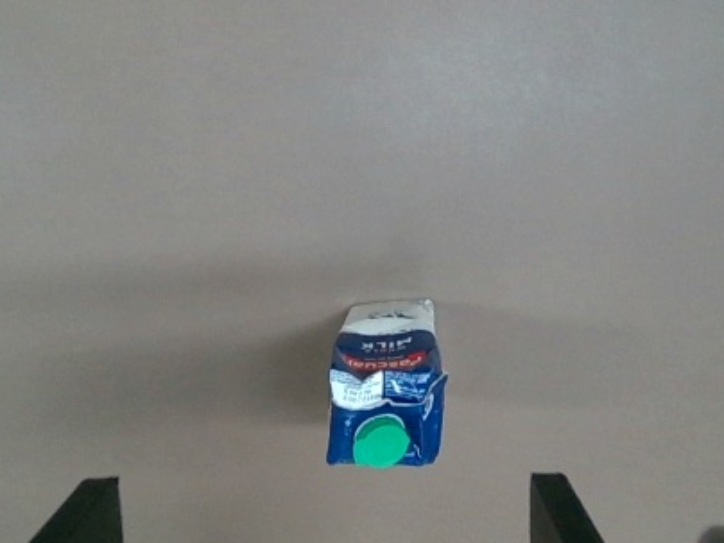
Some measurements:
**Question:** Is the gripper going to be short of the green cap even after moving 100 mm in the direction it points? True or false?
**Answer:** true

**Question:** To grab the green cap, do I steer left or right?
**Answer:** right

